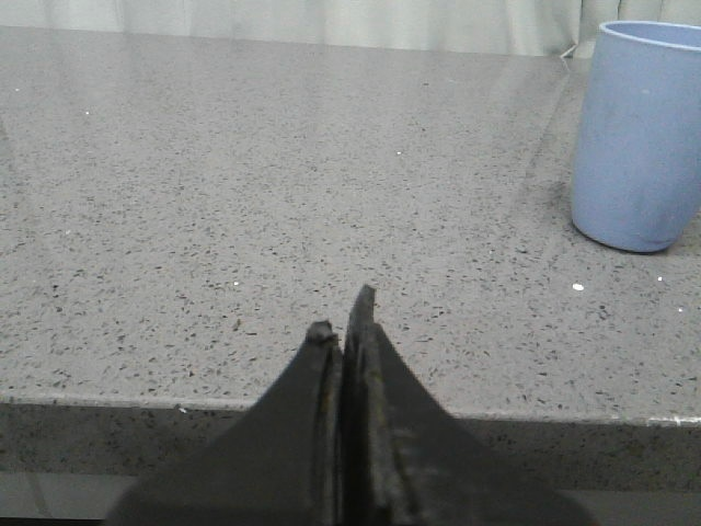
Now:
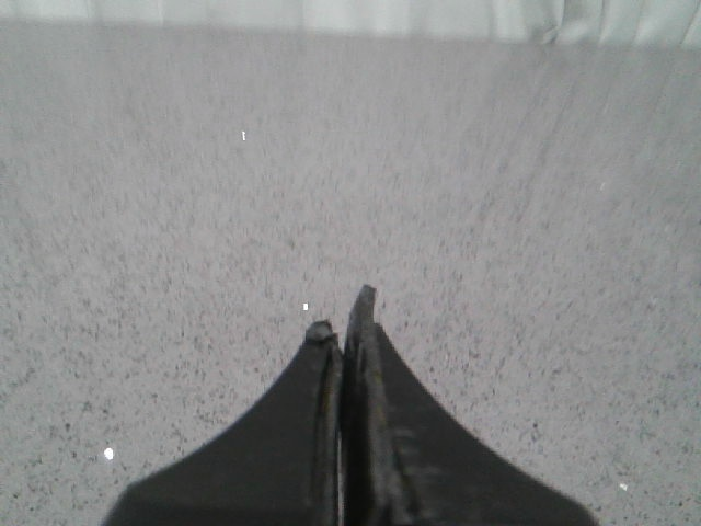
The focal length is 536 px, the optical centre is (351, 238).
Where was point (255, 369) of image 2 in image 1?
[273, 265]
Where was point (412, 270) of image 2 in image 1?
[445, 200]
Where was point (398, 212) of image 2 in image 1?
[426, 161]
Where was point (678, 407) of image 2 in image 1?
out of view
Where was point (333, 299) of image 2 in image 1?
[360, 217]
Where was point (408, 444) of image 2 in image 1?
on the gripper
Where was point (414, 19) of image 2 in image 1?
[433, 37]
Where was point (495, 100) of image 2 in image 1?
[519, 94]
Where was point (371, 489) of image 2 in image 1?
on the gripper
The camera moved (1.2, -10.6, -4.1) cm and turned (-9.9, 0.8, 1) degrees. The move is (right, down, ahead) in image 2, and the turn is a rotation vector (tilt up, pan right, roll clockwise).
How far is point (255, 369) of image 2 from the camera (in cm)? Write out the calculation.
Match in image 1: (273, 265)
Lens distortion: small
Without the rotation = (273, 265) rotated by (9.9, -0.8, -1) degrees = (265, 173)
Parallax in y = 173 - 369 = -196 px
Pixels from centre = 173 - 238 = -65 px
Depth = (focal length * move down - pixels from centre * move ahead) / parallax = (536 * (-10.6) - (-65) * (-4.1)) / (-196) = (-5681.6 - 266.5) / (-196) = -5948.1 / (-196) = 30.3 cm
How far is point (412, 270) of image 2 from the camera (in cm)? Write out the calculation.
Match in image 1: (445, 200)
Lens distortion: small
Without the rotation = (445, 200) rotated by (9.9, -0.8, -1) degrees = (438, 103)
Parallax in y = 103 - 270 = -167 px
Pixels from centre = 103 - 238 = -135 px
Depth = (focal length * move down - pixels from centre * move ahead) / parallax = (536 * (-10.6) - (-135) * (-4.1)) / (-167) = (-5681.6 - 553.5) / (-167) = -6235.1 / (-167) = 37.3 cm
